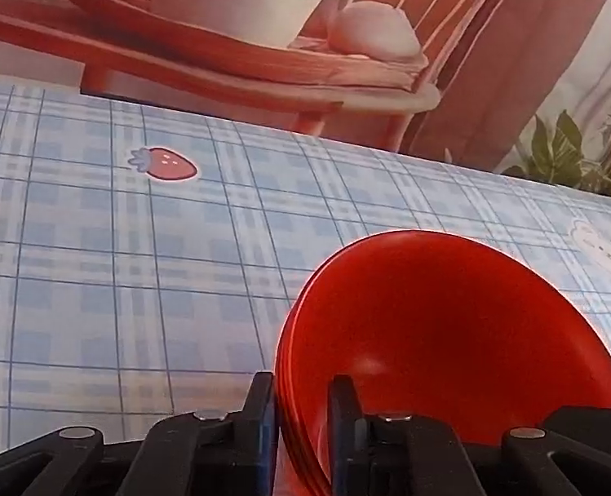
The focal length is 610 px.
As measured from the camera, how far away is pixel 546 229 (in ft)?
1.207

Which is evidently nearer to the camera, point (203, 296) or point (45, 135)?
point (203, 296)

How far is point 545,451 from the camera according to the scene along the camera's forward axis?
8.8 centimetres

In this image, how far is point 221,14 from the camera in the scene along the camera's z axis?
1.360ft

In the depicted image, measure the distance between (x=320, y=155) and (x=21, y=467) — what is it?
0.874 feet

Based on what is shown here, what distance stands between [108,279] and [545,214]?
0.947 ft

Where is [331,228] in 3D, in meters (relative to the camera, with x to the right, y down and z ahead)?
(0.012, -0.009, 0.282)

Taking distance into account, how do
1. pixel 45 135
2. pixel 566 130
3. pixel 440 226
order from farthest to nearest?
pixel 566 130 → pixel 440 226 → pixel 45 135

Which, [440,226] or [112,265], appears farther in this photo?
[440,226]

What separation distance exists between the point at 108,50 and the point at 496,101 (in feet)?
1.181

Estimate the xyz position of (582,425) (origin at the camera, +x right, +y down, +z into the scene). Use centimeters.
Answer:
(7.8, 5.0, 15.5)

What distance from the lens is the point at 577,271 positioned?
345 millimetres

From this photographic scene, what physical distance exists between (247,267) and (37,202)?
0.288ft

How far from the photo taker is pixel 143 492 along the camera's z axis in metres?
0.075

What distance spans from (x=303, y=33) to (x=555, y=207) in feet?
0.740

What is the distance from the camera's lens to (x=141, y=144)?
0.895 feet

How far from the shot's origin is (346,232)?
28.5 cm

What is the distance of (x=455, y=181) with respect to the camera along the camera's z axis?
0.368m

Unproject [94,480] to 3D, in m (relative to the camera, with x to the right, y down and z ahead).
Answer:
(-0.033, 0.036, 0.086)

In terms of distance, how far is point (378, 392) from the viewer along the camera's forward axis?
189 mm

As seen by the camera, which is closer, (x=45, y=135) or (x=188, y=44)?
(x=45, y=135)

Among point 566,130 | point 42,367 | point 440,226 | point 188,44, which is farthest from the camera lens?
point 566,130

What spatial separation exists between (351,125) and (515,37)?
0.173 metres
